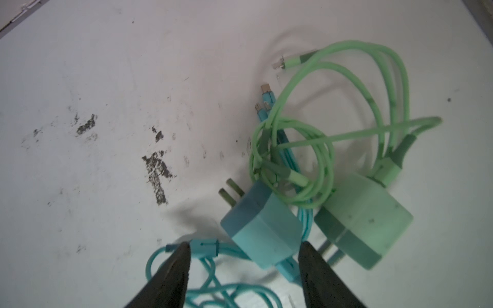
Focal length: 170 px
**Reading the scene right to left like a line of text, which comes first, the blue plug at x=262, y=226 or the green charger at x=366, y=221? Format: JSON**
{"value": "the green charger"}

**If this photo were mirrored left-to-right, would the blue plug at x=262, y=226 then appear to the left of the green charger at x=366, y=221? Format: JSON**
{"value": "no"}

